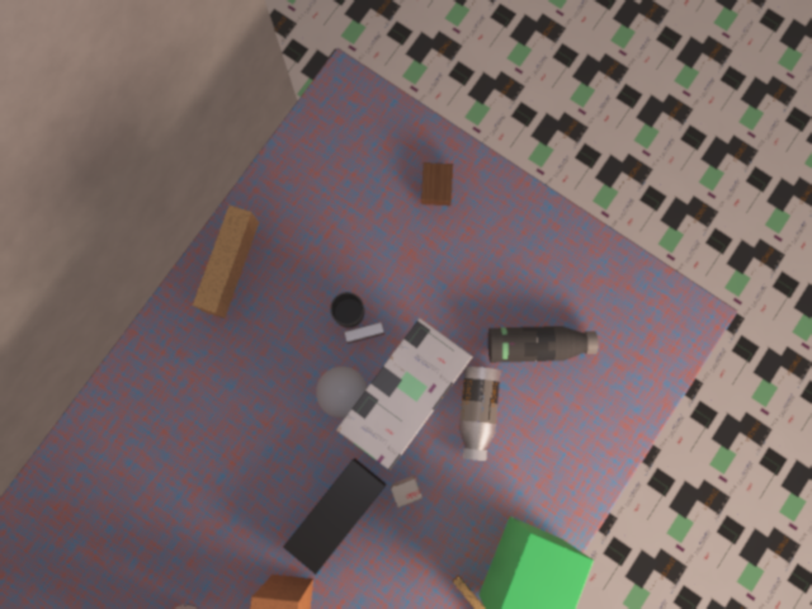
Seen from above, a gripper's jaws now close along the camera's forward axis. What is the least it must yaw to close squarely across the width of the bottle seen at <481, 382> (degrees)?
84
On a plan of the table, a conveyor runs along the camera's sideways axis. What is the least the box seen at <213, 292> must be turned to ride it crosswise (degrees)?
17
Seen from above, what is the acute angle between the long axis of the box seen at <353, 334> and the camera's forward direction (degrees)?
75
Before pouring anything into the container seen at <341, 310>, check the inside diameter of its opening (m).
0.04
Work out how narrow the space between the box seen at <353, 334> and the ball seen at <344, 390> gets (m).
0.03
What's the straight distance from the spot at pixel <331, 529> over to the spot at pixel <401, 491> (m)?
0.10
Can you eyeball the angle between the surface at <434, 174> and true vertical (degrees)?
90
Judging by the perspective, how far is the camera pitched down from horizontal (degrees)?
81
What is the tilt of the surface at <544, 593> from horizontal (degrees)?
0
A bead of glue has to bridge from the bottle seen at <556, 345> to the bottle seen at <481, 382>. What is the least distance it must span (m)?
0.01
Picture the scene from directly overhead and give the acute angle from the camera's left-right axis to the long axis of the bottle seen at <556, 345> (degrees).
2
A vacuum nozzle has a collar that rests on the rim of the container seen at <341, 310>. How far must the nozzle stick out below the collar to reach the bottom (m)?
0.04
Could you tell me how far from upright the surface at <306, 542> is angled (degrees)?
90
